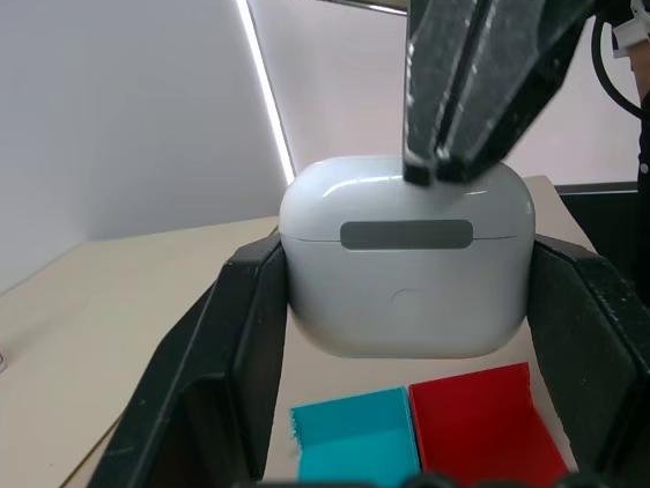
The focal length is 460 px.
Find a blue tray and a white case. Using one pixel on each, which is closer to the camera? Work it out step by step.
Blue tray: pixel (353, 437), depth ≈ 27.5 cm
White case: pixel (404, 270), depth ≈ 8.9 cm
Compare the depths: 8.9 < 27.5
Closer to the camera: white case
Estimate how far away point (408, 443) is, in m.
0.26
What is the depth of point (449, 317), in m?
0.09
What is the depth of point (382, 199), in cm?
8.5
